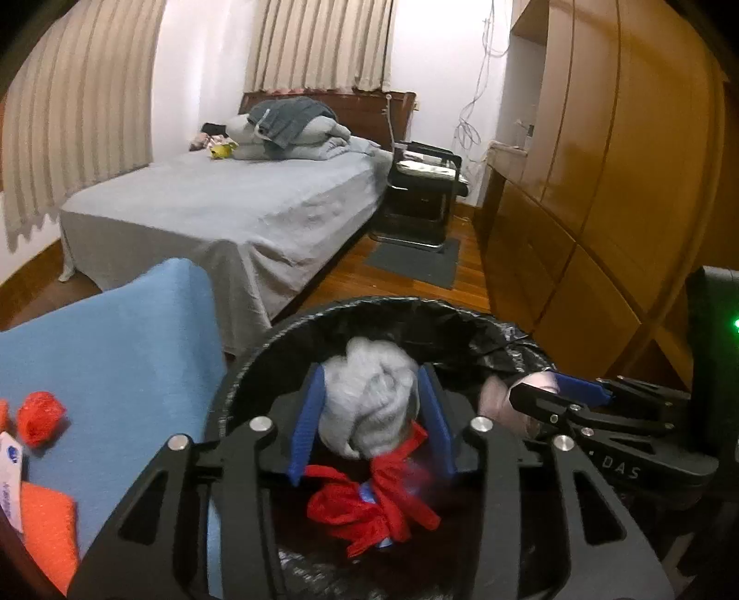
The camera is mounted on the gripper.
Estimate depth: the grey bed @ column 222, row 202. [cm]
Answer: 74.1 cm
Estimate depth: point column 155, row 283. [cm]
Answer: 33.0 cm
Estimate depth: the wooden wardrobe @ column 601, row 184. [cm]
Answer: 48.2 cm
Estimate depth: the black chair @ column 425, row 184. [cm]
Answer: 151.4 cm
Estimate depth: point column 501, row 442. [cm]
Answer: 6.6 cm
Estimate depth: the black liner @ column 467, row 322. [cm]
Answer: 31.7 cm
